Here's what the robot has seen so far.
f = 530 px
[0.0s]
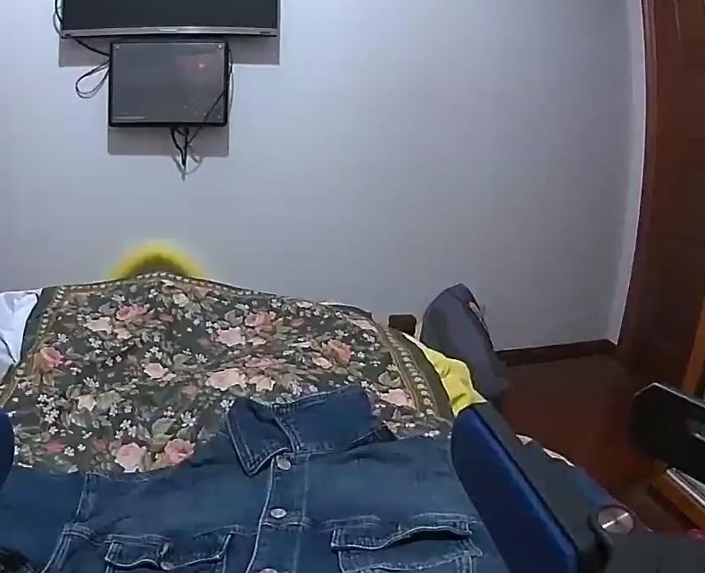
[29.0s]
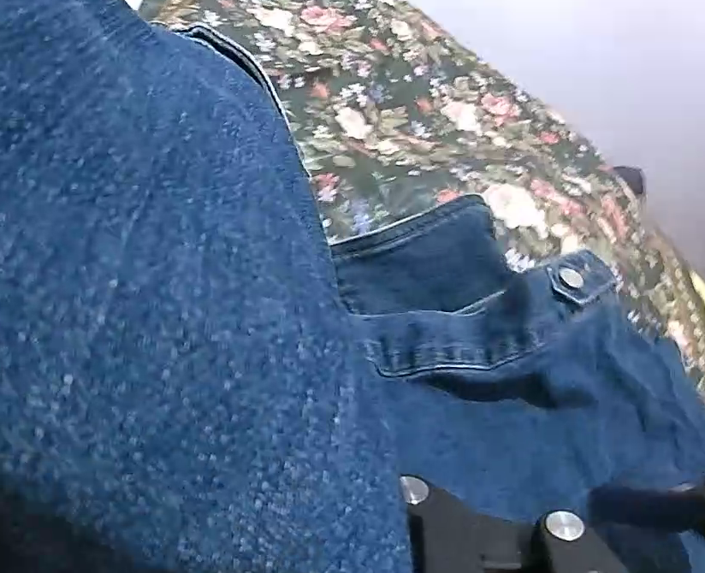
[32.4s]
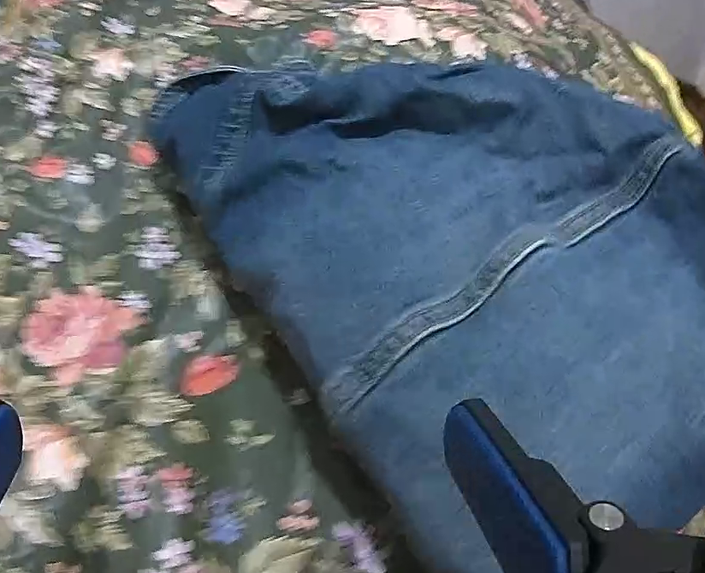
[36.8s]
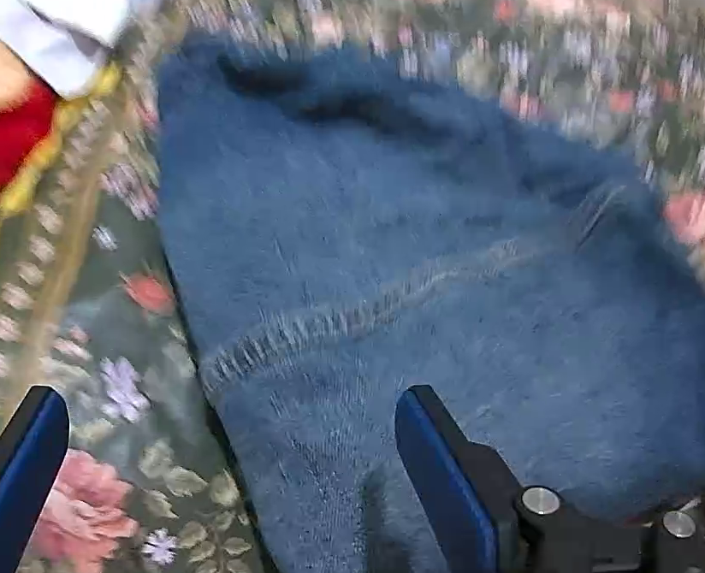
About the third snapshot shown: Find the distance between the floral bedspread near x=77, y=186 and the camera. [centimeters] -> ~29 cm.
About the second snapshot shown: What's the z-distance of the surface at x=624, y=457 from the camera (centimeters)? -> ~28 cm.
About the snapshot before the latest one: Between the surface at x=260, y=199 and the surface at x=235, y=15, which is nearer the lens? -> The surface at x=260, y=199.
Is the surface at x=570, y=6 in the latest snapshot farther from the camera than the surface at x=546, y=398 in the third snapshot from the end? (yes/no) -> Yes.
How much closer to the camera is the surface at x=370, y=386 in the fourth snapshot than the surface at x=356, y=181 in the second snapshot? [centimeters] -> 20 cm.
